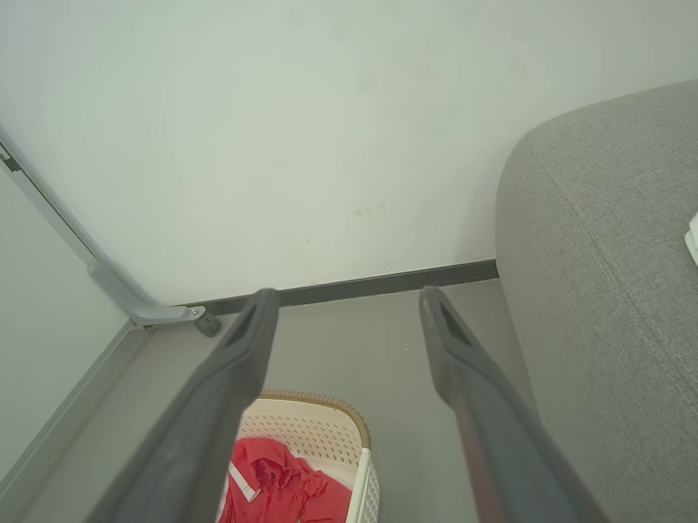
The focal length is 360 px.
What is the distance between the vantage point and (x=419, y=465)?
0.460 m

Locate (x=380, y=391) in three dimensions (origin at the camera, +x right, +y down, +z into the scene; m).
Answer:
(0.054, 0.217, 0.573)

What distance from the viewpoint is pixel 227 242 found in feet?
2.441

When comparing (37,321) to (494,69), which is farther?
(37,321)

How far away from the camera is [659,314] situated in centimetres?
19.1

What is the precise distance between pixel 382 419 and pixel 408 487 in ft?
0.357

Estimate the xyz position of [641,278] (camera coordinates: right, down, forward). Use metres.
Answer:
(0.187, 0.010, 0.212)

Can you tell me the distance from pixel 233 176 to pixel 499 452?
0.665 m

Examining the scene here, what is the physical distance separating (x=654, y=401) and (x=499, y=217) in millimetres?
374

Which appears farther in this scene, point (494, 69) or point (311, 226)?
point (311, 226)

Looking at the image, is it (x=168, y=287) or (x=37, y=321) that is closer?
(x=37, y=321)

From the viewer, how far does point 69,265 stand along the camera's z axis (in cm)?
74.7

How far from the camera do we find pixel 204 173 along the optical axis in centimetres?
65.6

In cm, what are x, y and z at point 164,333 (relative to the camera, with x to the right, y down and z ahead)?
(-46.6, 18.4, 89.4)

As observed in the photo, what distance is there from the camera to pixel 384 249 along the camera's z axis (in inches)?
27.23

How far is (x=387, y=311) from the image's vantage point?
2.347ft

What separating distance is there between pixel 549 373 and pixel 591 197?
0.156m

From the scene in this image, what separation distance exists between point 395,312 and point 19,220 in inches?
29.31

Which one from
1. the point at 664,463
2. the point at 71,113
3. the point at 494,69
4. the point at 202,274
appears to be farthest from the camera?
the point at 202,274

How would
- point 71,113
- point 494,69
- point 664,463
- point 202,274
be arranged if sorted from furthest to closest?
point 202,274
point 71,113
point 494,69
point 664,463

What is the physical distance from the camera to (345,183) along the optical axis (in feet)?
2.045

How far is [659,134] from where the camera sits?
0.296m

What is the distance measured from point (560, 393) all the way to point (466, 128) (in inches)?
15.95
